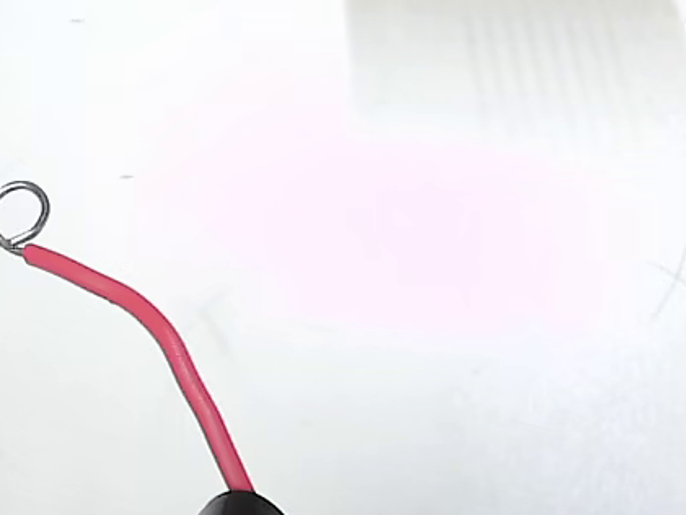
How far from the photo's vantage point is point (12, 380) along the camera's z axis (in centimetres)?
25.4

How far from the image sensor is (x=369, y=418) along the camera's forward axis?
24.5cm

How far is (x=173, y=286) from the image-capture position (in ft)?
0.860

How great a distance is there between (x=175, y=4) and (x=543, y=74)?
0.334 ft

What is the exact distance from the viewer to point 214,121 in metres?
0.282

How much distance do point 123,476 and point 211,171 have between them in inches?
3.10

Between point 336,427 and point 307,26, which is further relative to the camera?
point 307,26

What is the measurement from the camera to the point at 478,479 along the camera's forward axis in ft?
0.778

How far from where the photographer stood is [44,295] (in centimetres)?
26.3

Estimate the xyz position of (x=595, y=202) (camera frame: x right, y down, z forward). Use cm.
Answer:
(6.0, -1.3, 26.5)

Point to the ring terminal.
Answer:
(13, 214)

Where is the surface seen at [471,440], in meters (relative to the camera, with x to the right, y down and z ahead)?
(0.028, 0.040, 0.241)

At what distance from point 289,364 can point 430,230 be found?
4.6 cm

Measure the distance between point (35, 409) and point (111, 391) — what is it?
0.76 inches

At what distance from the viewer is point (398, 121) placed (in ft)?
0.912

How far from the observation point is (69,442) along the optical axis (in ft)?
0.809

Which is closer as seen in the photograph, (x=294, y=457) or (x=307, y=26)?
(x=294, y=457)
